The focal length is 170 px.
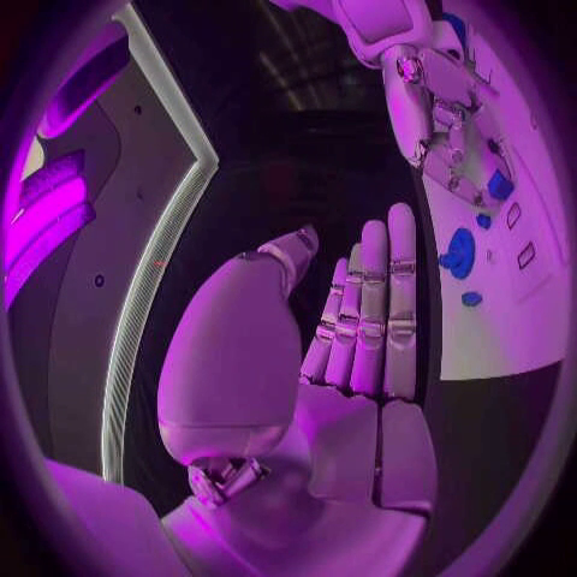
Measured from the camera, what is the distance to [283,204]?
95.1cm

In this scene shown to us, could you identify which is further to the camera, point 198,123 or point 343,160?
point 198,123

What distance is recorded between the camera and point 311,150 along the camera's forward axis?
1.045 metres

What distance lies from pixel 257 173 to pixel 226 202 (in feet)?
1.040

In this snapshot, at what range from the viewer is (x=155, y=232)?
3.712 feet

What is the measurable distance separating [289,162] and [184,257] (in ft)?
3.327

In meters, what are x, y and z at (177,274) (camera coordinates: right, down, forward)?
(-0.895, -0.086, 1.093)

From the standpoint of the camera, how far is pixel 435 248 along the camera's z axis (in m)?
0.265

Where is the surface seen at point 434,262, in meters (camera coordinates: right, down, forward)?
(0.301, -0.043, 0.259)

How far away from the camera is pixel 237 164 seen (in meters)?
1.400

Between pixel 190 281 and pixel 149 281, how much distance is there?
0.471 m

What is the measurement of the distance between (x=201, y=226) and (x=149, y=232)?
530 mm

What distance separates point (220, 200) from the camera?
1.249 metres

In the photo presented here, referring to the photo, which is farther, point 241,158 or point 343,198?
point 241,158

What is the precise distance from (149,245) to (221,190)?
77.0 centimetres

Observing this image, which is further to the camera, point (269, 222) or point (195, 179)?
point (195, 179)

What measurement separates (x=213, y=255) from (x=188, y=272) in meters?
0.250

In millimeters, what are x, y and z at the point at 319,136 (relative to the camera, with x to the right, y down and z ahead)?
(227, -983, 1083)

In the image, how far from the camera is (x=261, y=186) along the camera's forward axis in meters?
1.097

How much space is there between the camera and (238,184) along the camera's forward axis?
1.231 meters

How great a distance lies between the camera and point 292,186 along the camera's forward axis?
976mm
